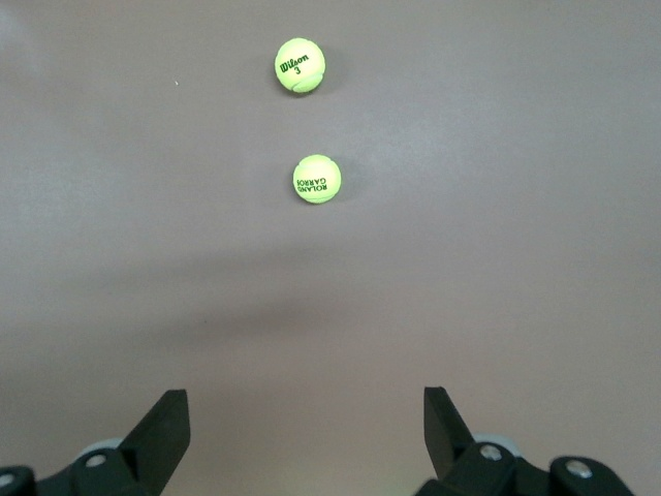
Question: How far back from the lens is the spot at (366,433)? A rough figure will do.
Answer: 0.66 metres

Question: Distance from camera to the spot at (357,106): does it exceed 0.4 metres? True or false?
Answer: true

Question: In the actual world, the spot at (411,286) is how far from the spot at (491,319)? A rough figure will do.
Answer: 0.14 metres

Question: how far away is the spot at (255,285) from the camera in this shot
A rough figure will do.
Answer: 0.63 metres

Question: Along the viewing direction, how far away is the spot at (9,268)? A rough figure will do.
Answer: 0.62 metres

